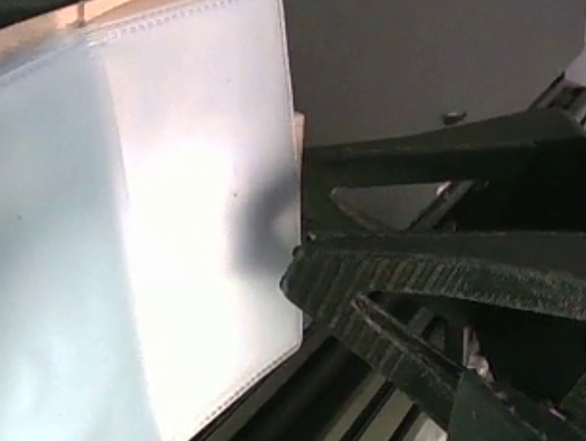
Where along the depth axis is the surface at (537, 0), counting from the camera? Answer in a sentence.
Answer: The estimated depth of the surface at (537, 0) from the camera is 0.445m.
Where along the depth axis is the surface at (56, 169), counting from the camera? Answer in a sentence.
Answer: The estimated depth of the surface at (56, 169) from the camera is 0.114m.
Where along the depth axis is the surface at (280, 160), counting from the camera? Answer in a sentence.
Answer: The estimated depth of the surface at (280, 160) from the camera is 0.180m.
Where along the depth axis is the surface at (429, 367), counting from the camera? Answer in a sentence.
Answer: The estimated depth of the surface at (429, 367) from the camera is 0.176m.
